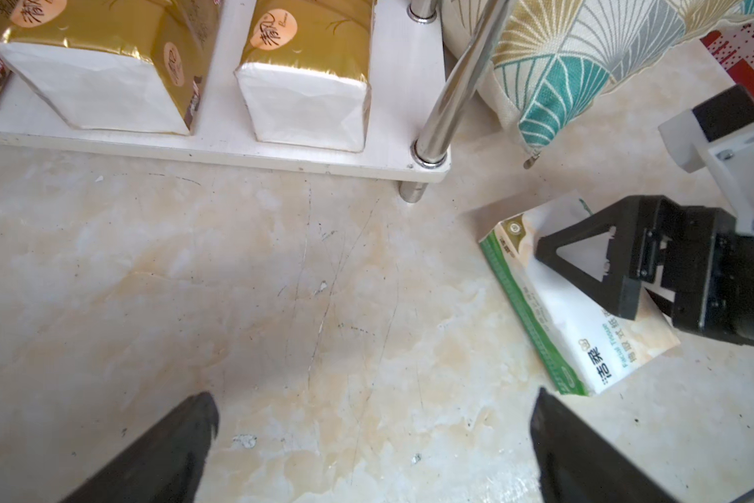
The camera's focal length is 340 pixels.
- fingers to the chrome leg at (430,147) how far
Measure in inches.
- Estimated at 7.8 in.
